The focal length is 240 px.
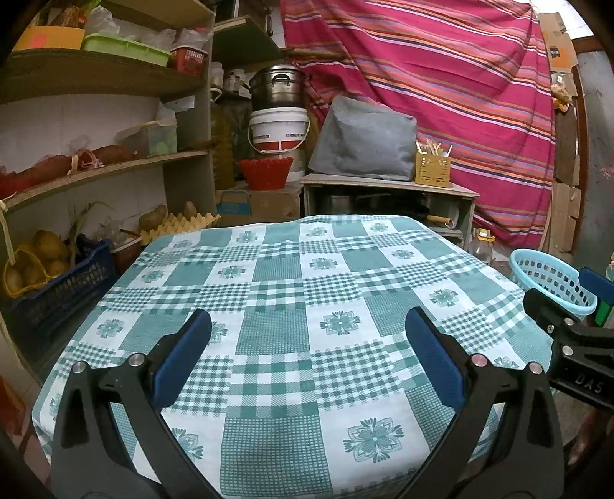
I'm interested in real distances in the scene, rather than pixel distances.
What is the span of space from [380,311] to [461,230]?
86.6 centimetres

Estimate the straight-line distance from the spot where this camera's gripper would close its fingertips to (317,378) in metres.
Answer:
0.11

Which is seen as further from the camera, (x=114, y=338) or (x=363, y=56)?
(x=363, y=56)

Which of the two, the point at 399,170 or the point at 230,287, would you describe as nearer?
the point at 230,287

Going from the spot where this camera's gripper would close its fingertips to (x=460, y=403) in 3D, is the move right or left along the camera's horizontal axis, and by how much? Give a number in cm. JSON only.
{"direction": "right", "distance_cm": 4.9}

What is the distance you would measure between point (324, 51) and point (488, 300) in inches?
54.29

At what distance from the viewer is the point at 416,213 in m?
0.93

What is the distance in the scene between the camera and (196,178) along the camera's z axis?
2.781 ft

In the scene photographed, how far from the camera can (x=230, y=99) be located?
1.03 m

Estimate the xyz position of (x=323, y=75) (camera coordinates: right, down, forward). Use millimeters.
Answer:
(90, -923, 1052)

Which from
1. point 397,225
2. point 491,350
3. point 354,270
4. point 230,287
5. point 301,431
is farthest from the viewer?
point 397,225

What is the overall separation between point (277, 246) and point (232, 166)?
2.478 feet

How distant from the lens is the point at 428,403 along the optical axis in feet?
0.50

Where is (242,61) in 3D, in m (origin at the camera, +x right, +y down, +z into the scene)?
(-0.370, -1.051, 1.024)

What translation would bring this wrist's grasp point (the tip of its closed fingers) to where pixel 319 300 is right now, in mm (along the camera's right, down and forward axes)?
(18, 40, 180)

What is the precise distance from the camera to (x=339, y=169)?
1054 mm

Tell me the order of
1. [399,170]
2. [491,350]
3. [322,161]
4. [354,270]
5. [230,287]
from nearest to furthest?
[491,350] → [230,287] → [354,270] → [399,170] → [322,161]

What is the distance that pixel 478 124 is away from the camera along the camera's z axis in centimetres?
94.7

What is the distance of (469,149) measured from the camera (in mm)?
1002

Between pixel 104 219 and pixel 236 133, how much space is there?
2.603 feet

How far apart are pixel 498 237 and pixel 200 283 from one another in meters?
1.65

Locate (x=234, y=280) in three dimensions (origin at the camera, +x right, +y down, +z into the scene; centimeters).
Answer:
(-11.5, 5.7, 36.2)

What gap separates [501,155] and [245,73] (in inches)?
62.44

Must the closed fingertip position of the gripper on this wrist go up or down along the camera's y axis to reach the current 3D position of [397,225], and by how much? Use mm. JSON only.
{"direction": "up", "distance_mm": 82}

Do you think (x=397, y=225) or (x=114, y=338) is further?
(x=397, y=225)

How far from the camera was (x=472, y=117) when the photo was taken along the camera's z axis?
945 millimetres

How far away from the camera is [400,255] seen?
0.42 meters
